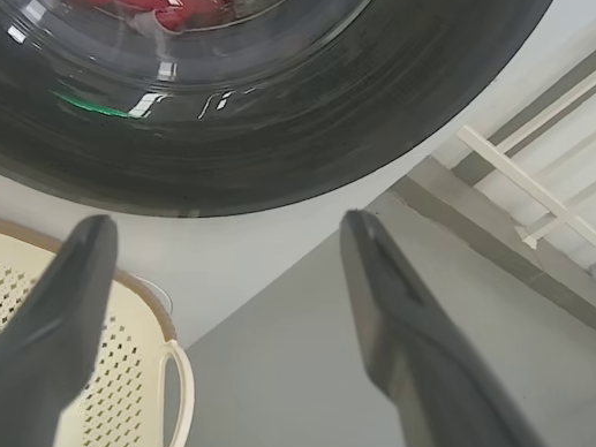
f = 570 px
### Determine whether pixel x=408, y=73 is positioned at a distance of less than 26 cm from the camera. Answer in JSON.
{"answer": false}

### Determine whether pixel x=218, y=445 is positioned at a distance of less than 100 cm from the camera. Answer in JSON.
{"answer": true}

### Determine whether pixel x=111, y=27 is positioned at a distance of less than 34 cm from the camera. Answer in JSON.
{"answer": false}

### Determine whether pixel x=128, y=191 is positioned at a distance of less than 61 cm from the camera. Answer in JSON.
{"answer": true}

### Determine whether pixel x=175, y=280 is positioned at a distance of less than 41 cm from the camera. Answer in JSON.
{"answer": false}

